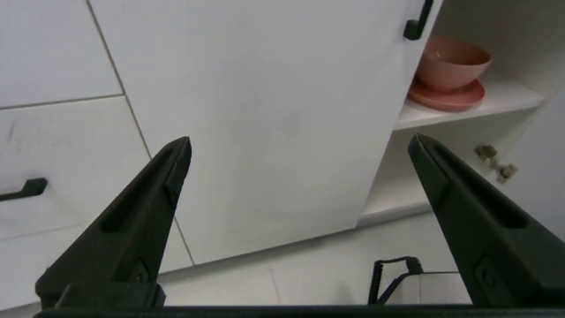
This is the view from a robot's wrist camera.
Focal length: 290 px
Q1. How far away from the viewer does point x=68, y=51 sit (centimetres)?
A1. 28.3 cm

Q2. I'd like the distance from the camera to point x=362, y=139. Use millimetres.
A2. 493 mm

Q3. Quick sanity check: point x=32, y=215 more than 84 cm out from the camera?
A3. no

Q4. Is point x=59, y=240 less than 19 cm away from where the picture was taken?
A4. no

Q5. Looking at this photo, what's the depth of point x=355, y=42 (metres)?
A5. 0.361 m

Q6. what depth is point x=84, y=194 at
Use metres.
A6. 0.410 m

